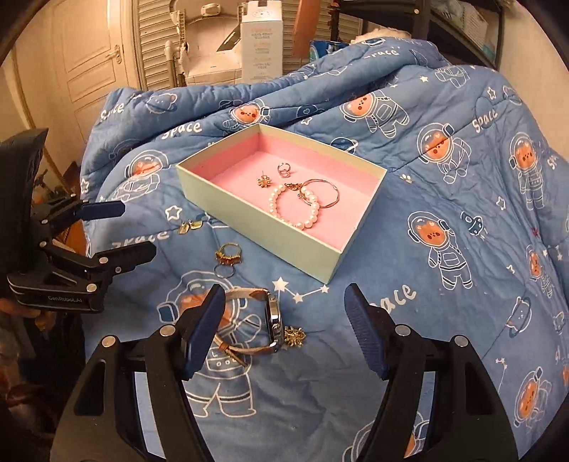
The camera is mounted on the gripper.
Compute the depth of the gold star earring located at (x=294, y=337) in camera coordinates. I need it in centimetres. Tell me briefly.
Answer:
Roughly 15.5 cm from the viewpoint.
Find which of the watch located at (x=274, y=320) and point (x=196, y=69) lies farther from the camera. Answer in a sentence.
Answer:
It's point (x=196, y=69).
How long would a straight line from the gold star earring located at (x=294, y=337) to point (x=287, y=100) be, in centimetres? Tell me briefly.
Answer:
approx 35.3 cm
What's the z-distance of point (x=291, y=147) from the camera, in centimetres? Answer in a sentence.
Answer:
It's about 29.6 cm away.
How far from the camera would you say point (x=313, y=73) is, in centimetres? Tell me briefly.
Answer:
39.2 cm, roughly.
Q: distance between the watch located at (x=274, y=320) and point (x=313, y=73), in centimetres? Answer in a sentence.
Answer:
My estimate is 48.6 cm.
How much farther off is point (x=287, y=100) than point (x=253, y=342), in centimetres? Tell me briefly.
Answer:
18.0 cm more distance.
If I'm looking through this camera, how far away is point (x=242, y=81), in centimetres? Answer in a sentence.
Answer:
Point (x=242, y=81) sits about 52.2 cm away.
